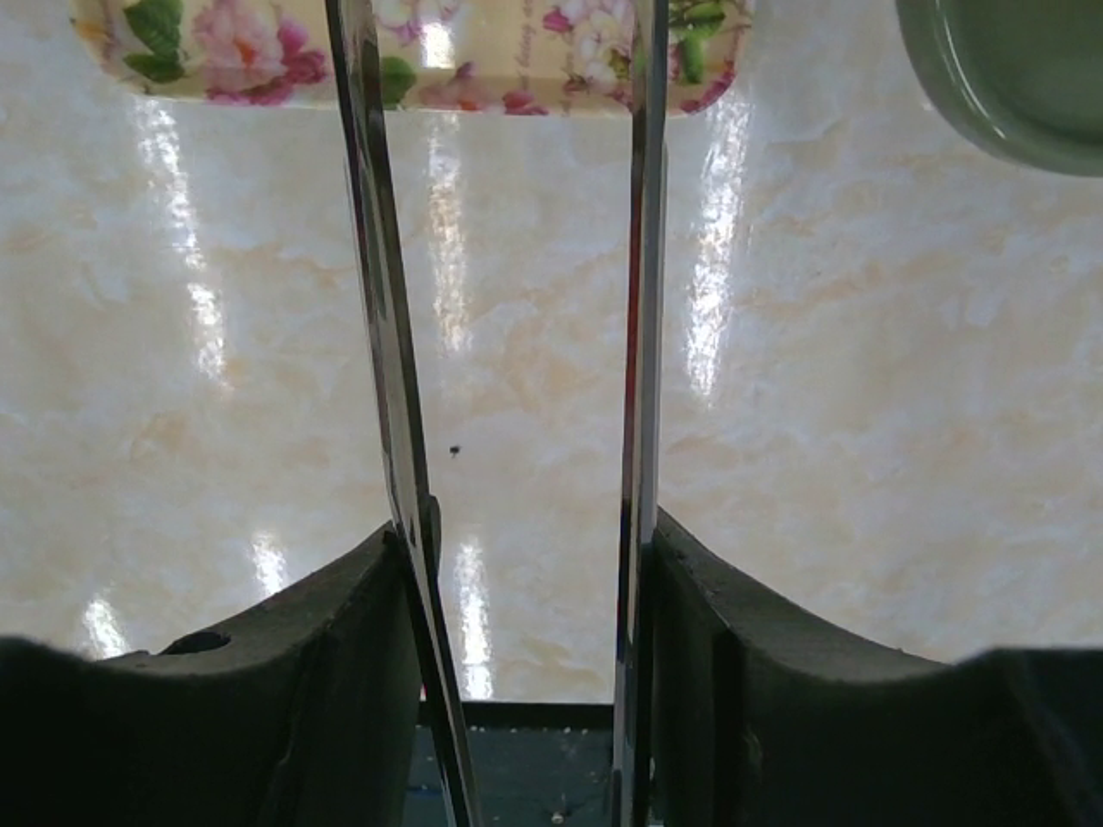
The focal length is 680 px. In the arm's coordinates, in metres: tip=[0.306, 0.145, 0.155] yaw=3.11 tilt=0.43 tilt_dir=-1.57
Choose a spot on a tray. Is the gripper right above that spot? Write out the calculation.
Tray: at (473, 55)
Spot straight below the gripper: (543, 319)
Gap right in the picture: about -0.024 m
Gap up in the picture: about 0.095 m
Picture right, in the arm's axes = (cos(yaw), sin(yaw)) = (cos(3.11), sin(3.11)) = (-1.000, 0.032)
Picture up, in the arm's axes = (-sin(yaw), cos(yaw)) = (-0.032, -1.000)
Move = gap right * picture right + gap up * picture up = -0.024 * (-1.000, 0.032) + 0.095 * (-0.032, -1.000) = (0.021, -0.096) m
Goal = tip + move = (0.306, 0.145) + (0.021, -0.096) = (0.327, 0.049) m
Distance to move = sqrt(0.021^2 + (-0.096)^2) = 0.098 m
Lined up (within 0.02 m)? 0.098 >= 0.02, so no
